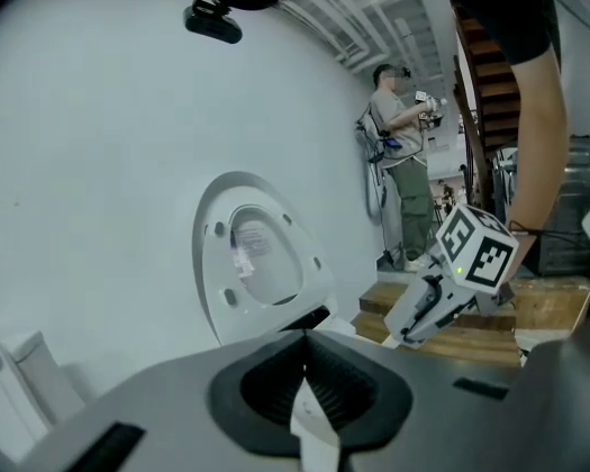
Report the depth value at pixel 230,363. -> 63 mm.
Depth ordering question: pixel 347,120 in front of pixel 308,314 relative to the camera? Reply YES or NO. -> NO.
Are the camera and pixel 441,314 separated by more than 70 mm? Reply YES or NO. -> YES.
